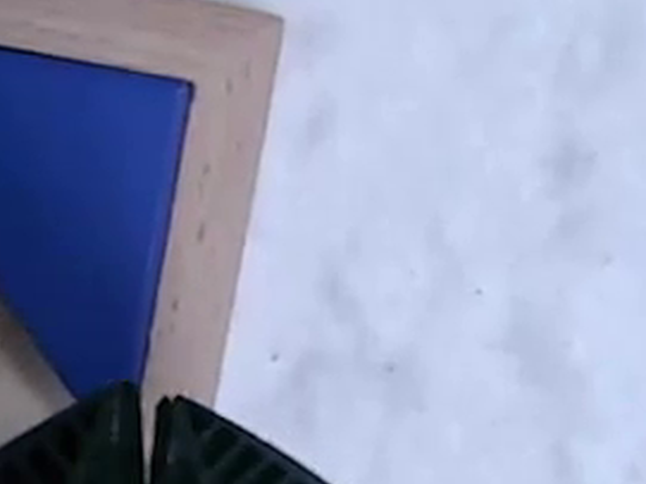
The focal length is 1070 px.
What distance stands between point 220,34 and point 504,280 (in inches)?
2.02

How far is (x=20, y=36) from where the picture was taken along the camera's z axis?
132 mm

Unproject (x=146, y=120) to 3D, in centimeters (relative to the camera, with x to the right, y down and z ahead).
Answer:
(-2.2, -1.5, 13.5)

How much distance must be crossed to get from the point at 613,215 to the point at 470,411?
3.3 centimetres

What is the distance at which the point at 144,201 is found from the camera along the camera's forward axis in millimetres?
135

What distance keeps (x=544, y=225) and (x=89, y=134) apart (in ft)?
0.206

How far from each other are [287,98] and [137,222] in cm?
2.7

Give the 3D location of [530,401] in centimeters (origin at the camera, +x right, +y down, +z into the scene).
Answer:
(2.8, 2.2, 15.3)

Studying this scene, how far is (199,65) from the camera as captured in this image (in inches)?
5.35

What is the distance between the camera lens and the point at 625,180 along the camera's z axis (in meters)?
0.152

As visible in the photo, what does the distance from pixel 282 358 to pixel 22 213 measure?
0.134 feet

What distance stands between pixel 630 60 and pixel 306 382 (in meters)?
0.061

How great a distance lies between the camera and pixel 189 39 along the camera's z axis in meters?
0.136

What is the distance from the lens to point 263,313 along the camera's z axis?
147 millimetres

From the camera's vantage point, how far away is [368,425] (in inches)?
5.91

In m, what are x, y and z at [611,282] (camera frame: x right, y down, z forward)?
(0.039, 0.006, 0.153)

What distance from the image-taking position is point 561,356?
15.3cm

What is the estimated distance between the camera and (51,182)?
0.437 feet
